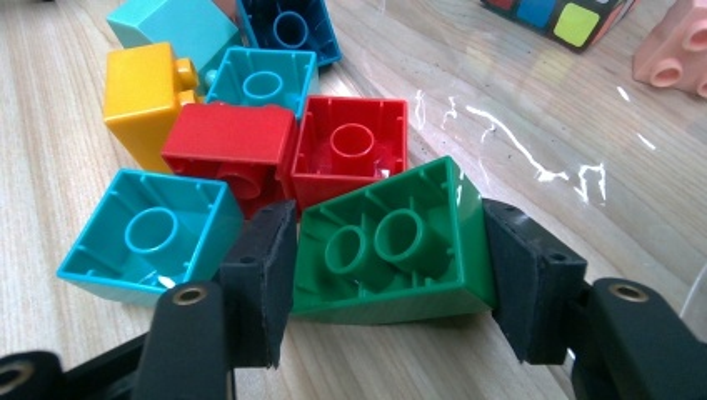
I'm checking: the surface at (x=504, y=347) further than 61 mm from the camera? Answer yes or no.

yes

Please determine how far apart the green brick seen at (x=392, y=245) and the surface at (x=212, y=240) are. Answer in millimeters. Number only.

46

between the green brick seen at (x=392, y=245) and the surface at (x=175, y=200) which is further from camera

surface at (x=175, y=200)

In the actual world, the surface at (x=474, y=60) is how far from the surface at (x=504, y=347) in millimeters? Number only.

117

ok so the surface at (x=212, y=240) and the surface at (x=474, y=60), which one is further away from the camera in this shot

surface at (x=474, y=60)

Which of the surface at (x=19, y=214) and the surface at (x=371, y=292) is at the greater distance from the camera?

surface at (x=19, y=214)

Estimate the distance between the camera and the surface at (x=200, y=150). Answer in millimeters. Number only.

92

